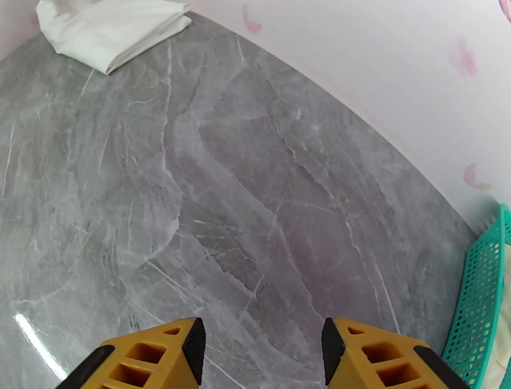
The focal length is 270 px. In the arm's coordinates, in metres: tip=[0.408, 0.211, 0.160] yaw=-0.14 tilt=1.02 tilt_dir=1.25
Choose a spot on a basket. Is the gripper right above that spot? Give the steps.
Basket: pixel (485, 250)
Where the gripper would land: (218, 332)
Error right in the image ≈ 0.380 m
Error up in the image ≈ 0.071 m
Image right, in the arm's axes = (cos(yaw), sin(yaw)) = (cos(-0.14), sin(-0.14)) = (0.990, -0.140)
Image up, in the arm's axes = (-sin(yaw), cos(yaw)) = (0.140, 0.990)
Move = error right × image right + error up × image up = 0.380 × (0.990, -0.140) + 0.071 × (0.140, 0.990) = (0.386, 0.017) m
Target = tip + move = (0.408, 0.211) + (0.386, 0.017) = (0.794, 0.228) m
Distance to move = √(0.386² + 0.017²) = 0.386 m
Lined up (within 0.02 m)? 0.386 ≥ 0.02, so no
